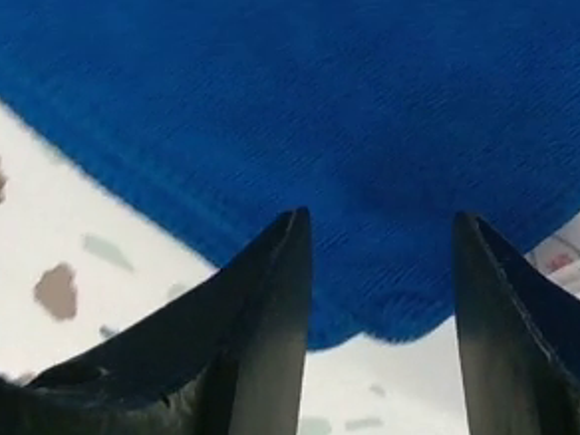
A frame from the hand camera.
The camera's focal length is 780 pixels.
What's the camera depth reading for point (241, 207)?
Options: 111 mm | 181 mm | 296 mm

181 mm

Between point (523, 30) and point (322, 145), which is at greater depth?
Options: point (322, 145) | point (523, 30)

point (322, 145)

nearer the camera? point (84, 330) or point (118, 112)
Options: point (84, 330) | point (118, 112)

point (118, 112)

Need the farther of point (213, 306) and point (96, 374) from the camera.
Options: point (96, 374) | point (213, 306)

point (213, 306)

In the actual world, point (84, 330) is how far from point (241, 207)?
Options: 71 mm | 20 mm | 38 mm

71 mm

